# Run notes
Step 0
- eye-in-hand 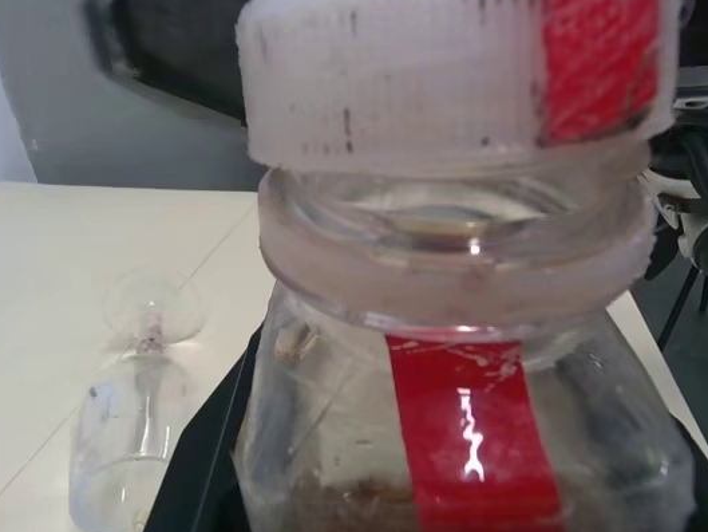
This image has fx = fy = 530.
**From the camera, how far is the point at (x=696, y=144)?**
21.3 cm

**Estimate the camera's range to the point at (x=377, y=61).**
6.2 cm

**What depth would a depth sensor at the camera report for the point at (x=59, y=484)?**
30.1 cm

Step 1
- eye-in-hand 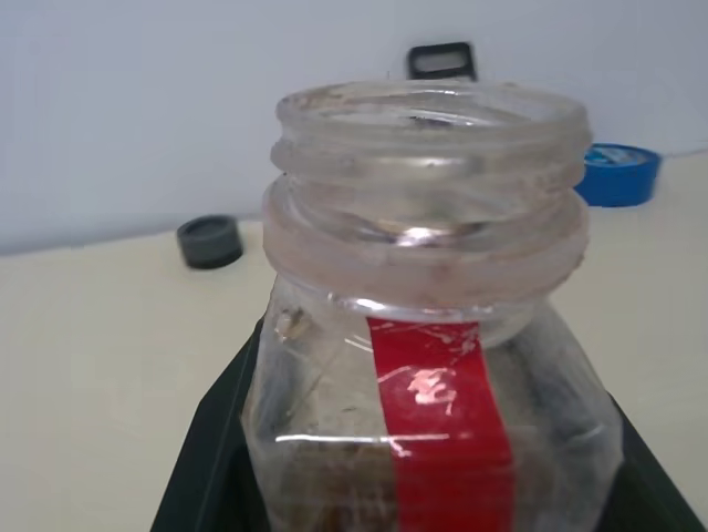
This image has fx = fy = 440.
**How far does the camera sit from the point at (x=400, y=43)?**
50.6 cm

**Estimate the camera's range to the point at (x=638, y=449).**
7.3 cm

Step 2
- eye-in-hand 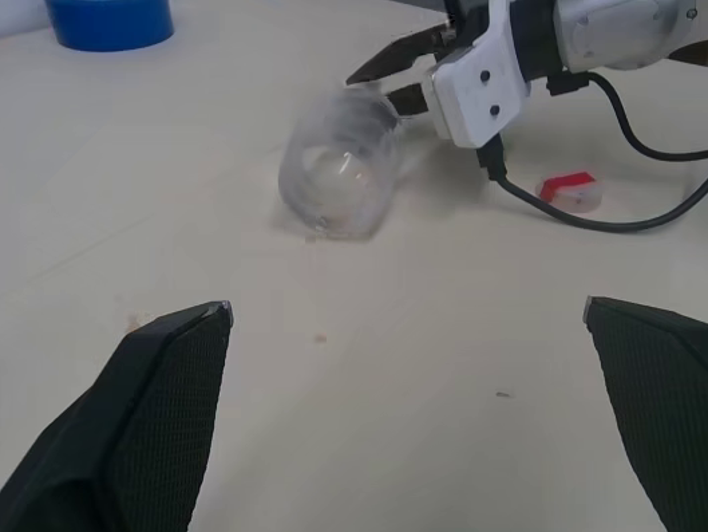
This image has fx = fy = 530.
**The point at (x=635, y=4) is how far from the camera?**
25.9 cm

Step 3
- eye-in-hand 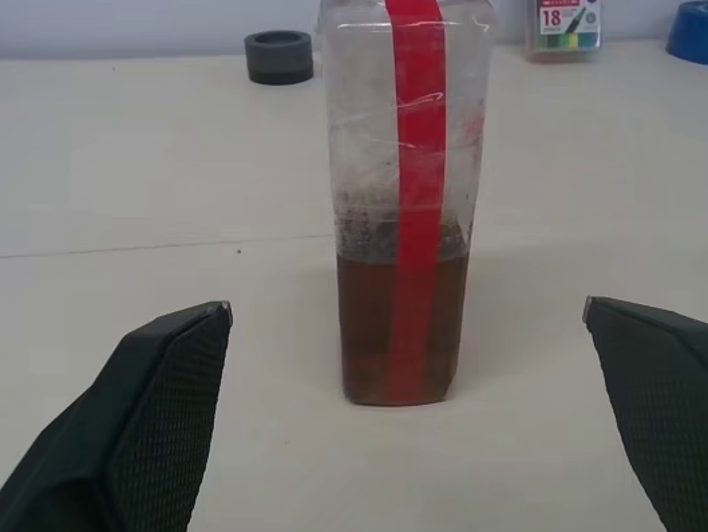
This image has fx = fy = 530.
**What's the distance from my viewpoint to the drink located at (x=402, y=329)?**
18.0 cm

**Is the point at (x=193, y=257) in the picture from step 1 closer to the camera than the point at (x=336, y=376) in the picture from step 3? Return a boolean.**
false

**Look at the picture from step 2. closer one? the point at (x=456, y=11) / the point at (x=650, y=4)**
the point at (x=650, y=4)

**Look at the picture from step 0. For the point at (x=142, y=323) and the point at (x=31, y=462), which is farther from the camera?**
the point at (x=142, y=323)

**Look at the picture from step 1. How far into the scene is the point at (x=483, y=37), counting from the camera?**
52.5 cm

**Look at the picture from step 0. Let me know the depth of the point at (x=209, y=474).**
6.4 cm

